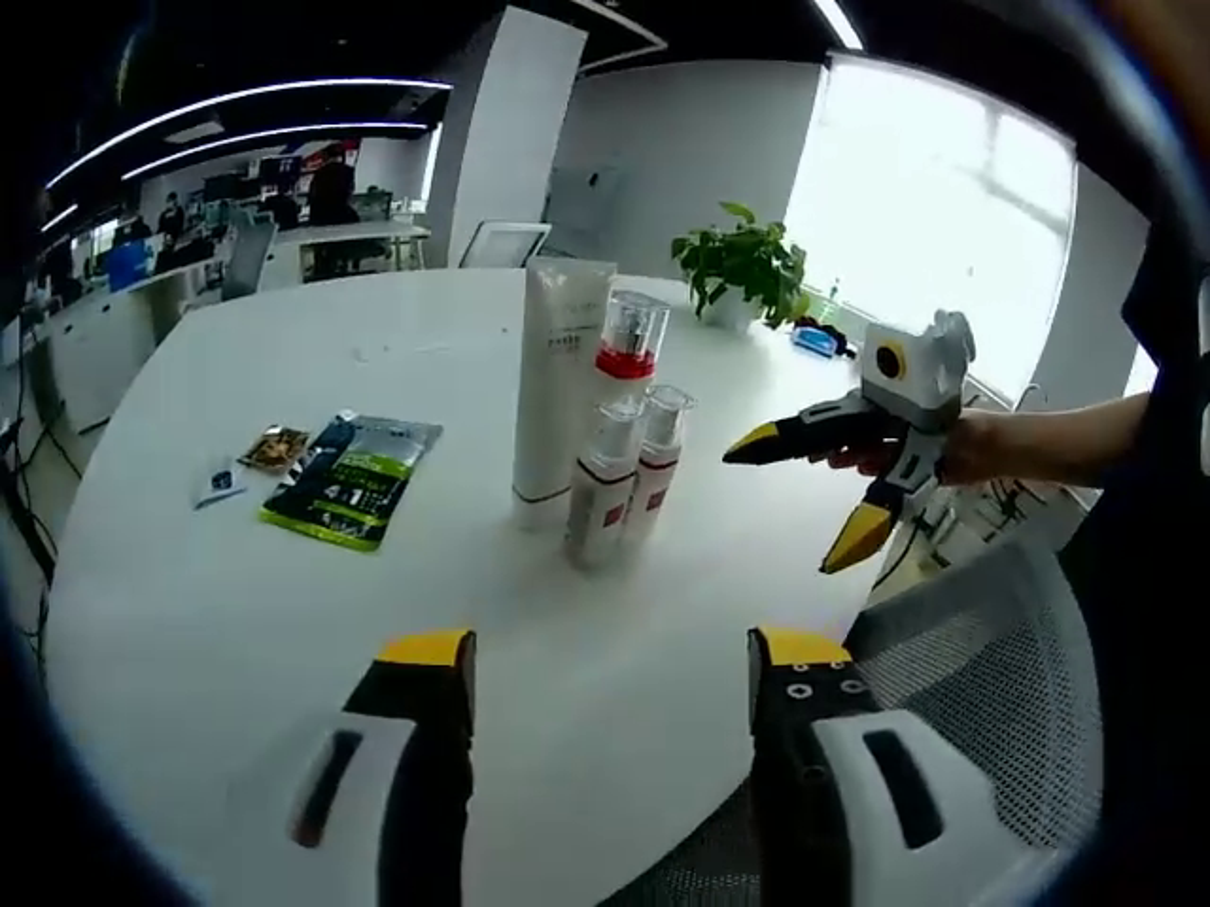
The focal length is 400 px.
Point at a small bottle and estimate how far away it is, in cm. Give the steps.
Position in the image: (602, 482)
Endpoints: (573, 475), (633, 486)
Size in pixels = √((633 − 573)² + (486 − 475)²) = 61 px
True size ≈ 3.5 cm
Distance = focal length × true size / size in pixels = 400 × 3.5 / 61 = 23.0 cm
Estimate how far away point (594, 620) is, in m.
0.233
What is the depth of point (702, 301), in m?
0.963
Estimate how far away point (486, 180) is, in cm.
222.2
